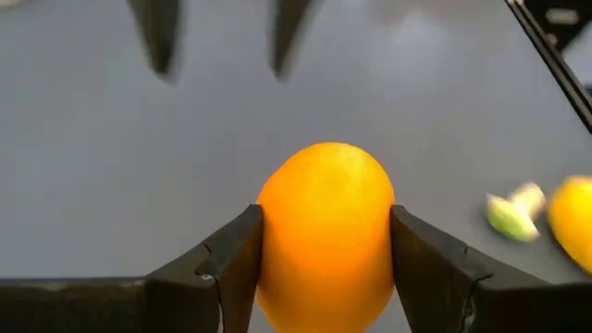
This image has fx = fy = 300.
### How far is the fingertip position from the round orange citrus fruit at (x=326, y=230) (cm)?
2.4

